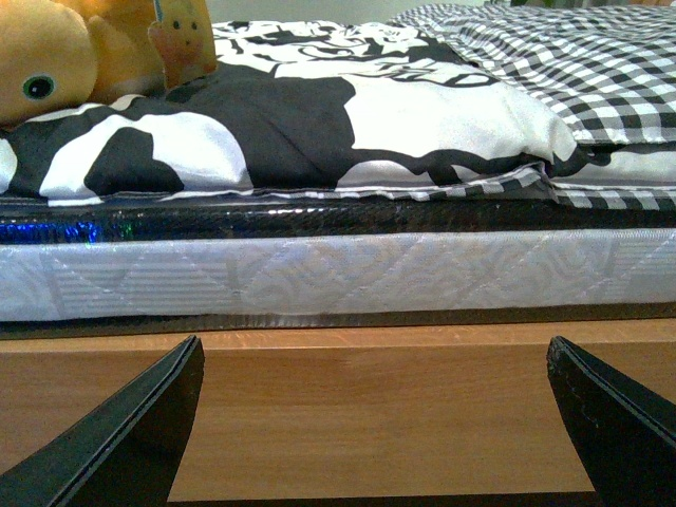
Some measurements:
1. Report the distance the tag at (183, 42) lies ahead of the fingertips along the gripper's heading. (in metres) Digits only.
0.276
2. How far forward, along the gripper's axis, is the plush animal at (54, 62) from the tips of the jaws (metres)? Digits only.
0.202
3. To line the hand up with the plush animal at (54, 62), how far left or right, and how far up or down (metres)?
0.181 to the left and 0.046 up
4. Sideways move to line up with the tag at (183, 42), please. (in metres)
0.125 to the left
